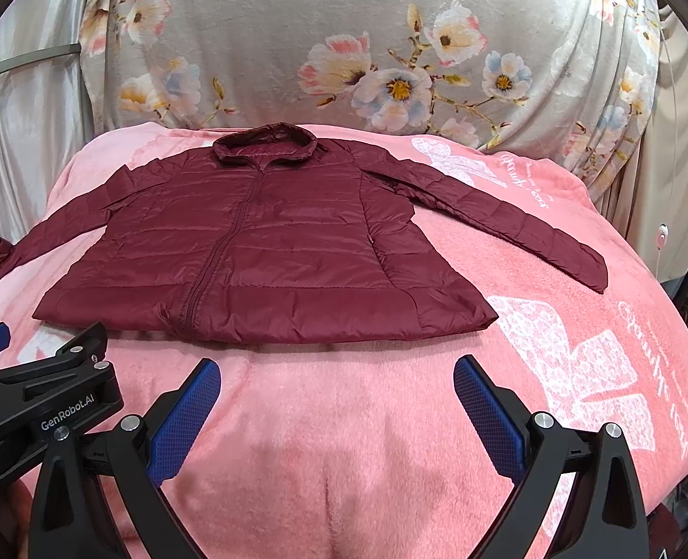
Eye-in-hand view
Measured in 3D, the distance from the point at <349, 256> to the point at <473, 314> is 14 centimetres.
The camera is separated from the point at <223, 372> by 22 centimetres.
Between the point at <463, 194> and the point at <479, 334>, the one that lies farther from the camera is the point at <463, 194>.
The scene depth at the point at <551, 103> is 57 centimetres.
Along the optical axis, the point at <349, 256> is offset behind the point at <344, 342> by 7 centimetres.
